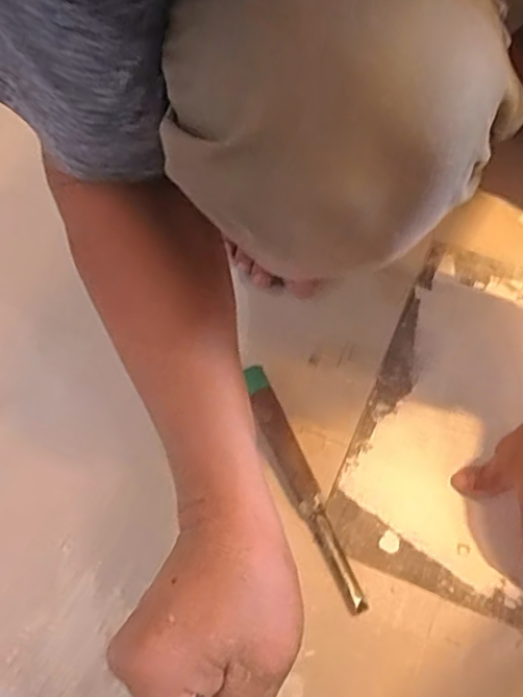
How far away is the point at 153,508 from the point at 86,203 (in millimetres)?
245

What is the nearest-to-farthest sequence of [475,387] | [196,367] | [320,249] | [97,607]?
[320,249] → [196,367] → [97,607] → [475,387]

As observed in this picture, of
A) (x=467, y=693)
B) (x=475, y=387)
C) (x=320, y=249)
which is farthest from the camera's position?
(x=475, y=387)

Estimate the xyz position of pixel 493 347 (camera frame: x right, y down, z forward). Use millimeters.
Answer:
(196, -1, 540)

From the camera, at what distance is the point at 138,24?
0.914 ft

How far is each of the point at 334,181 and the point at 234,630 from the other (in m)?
0.189

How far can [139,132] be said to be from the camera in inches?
12.95

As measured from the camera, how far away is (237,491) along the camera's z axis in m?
0.315

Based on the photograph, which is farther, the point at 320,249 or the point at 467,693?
the point at 467,693

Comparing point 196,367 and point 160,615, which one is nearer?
point 160,615

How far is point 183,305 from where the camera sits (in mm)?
371

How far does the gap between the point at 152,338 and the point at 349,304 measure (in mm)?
251

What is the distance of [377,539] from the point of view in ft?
1.577

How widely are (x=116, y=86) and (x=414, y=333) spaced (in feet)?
1.096

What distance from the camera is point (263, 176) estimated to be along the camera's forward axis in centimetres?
24.1

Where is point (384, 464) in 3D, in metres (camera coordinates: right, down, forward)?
(0.098, 0.091, 0.506)

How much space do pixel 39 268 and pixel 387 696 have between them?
512 mm

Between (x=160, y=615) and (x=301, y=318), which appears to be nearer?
(x=160, y=615)

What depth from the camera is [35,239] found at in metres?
0.689

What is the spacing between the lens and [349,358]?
0.550 meters

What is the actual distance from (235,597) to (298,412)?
25.5 cm

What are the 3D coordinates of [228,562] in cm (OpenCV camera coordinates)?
(-1.5, 9.7, 29.2)

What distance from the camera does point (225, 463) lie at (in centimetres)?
32.5
